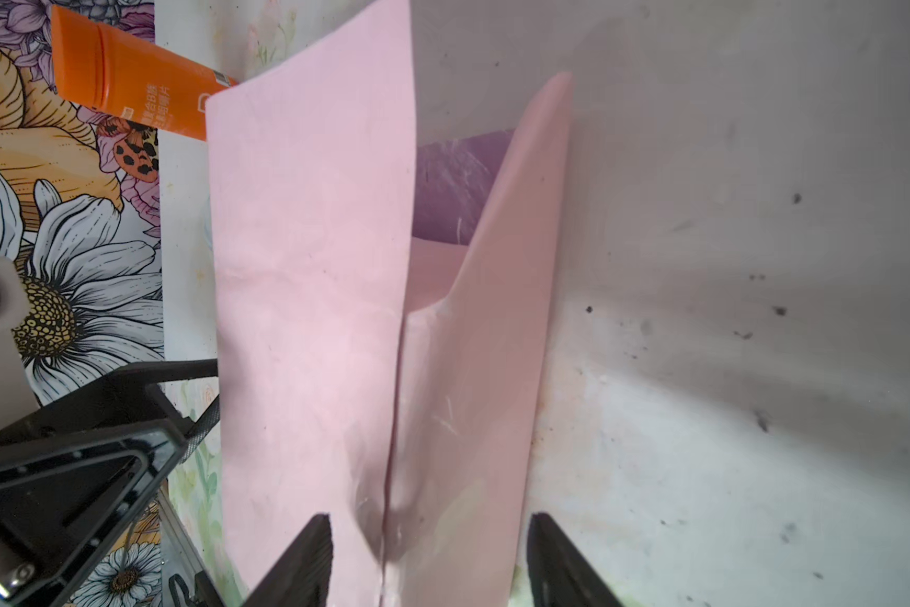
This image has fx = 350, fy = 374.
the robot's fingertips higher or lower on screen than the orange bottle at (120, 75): Lower.
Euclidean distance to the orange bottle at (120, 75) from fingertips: 333 mm.
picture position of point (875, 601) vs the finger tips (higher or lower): Lower.
